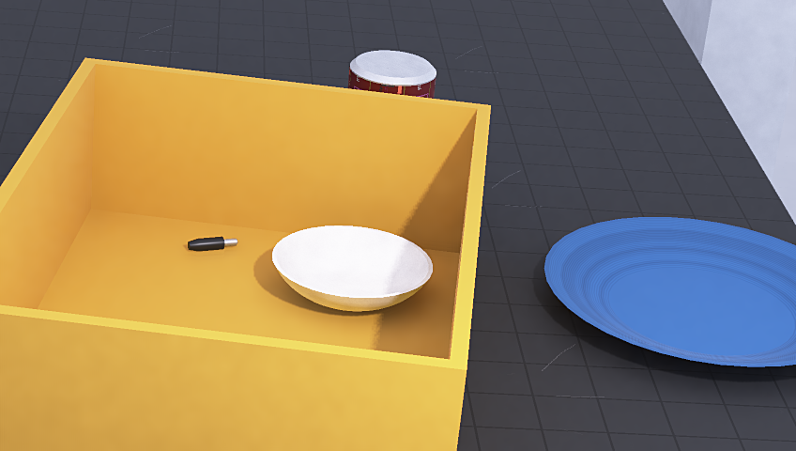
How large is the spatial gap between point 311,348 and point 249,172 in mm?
403

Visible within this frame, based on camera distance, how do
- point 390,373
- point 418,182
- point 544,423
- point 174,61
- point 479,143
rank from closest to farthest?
point 390,373 < point 544,423 < point 479,143 < point 418,182 < point 174,61

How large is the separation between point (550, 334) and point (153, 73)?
346 millimetres

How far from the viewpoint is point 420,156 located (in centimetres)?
142.9

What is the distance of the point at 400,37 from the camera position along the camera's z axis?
189.4cm

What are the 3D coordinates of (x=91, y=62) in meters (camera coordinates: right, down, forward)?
(-0.224, -0.119, 1.420)

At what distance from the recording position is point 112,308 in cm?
132.8

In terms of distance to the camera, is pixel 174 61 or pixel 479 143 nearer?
pixel 479 143

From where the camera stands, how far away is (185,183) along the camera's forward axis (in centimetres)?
145.3

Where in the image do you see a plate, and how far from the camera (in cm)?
(682, 287), 143.9 cm

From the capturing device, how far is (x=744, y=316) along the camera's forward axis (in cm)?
140.7

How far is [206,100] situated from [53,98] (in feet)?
0.952

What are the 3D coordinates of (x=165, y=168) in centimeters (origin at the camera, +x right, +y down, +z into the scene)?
(-17.3, -4.2, 144.9)

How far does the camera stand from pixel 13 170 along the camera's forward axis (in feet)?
4.053

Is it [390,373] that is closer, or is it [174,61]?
[390,373]

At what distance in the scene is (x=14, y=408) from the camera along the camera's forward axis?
108.8 centimetres

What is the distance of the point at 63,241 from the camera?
1.379m

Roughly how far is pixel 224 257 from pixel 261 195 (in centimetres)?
6.4
